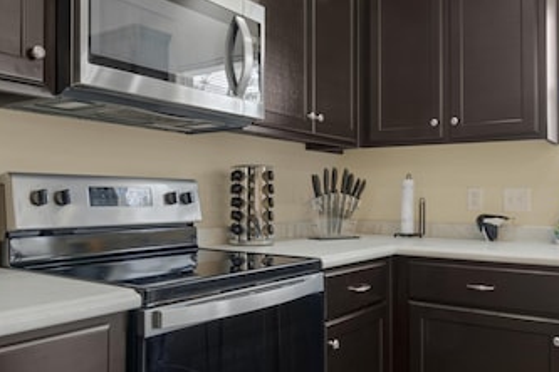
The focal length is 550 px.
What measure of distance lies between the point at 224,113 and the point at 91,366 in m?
0.96

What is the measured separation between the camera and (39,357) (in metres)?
1.08

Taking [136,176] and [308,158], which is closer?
[136,176]

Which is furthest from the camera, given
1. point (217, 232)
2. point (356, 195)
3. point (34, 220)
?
point (356, 195)

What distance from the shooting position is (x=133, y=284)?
135 centimetres

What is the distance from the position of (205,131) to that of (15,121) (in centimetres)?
74

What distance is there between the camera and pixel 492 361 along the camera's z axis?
7.13 feet

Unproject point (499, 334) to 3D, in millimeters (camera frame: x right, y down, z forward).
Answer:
(859, 581, 2160)

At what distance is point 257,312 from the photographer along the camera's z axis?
5.35 feet

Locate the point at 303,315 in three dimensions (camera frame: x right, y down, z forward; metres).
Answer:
(0.08, 0.43, 1.83)

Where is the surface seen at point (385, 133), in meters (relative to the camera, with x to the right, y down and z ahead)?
(0.54, -0.27, 2.83)

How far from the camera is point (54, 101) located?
156cm

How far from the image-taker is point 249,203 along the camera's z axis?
2.38 meters

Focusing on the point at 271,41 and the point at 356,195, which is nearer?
the point at 271,41

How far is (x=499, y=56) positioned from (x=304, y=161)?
3.59 ft

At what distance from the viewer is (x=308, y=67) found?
8.19 feet

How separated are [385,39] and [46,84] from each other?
187 cm

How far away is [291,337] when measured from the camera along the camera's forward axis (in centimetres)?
178

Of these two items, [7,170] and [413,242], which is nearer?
[7,170]

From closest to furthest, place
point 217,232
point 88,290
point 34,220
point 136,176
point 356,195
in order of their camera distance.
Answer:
point 88,290, point 34,220, point 136,176, point 217,232, point 356,195

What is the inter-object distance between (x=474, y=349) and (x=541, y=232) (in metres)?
0.80

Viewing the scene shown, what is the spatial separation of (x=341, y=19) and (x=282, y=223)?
106 centimetres

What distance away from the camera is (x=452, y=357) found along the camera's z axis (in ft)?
7.41
